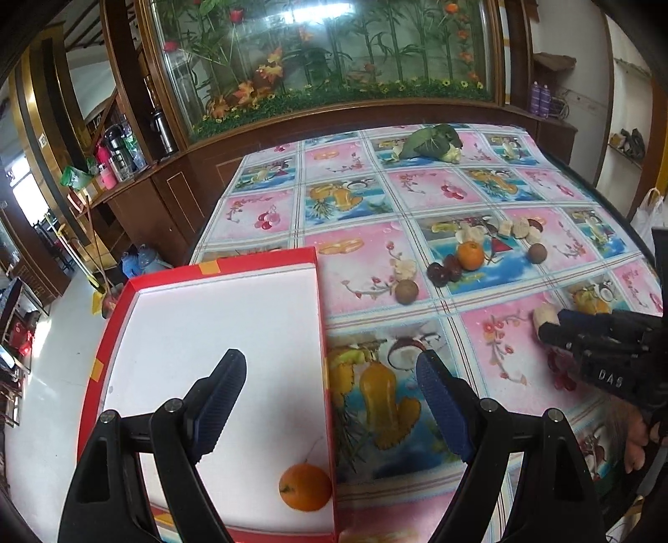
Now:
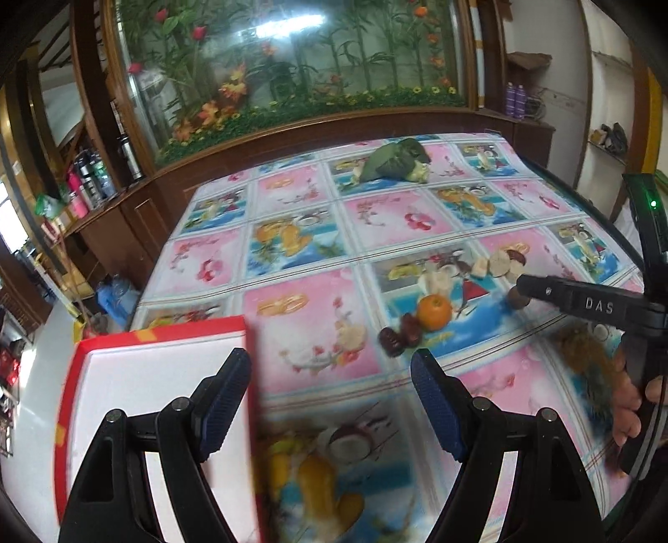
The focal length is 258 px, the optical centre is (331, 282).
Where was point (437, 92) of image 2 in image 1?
[465, 86]
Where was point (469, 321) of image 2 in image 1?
[497, 267]
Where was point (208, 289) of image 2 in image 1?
[267, 235]
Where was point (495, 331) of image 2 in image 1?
[518, 277]
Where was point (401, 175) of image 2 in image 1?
[436, 156]
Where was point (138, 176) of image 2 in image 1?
[170, 150]
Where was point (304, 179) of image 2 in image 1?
[349, 153]
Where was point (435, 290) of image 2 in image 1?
[470, 239]
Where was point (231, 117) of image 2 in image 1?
[266, 98]
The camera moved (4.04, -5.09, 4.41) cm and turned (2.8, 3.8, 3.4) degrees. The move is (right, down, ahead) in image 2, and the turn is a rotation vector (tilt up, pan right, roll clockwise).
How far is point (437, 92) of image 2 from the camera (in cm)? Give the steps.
Same point in image 1: (465, 86)
Lens distortion: too large to triangulate
Depth by eye ≈ 102.0 cm
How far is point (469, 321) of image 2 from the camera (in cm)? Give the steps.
Same point in image 1: (497, 267)
Lens distortion: too large to triangulate
Depth by eye ≈ 21.3 cm
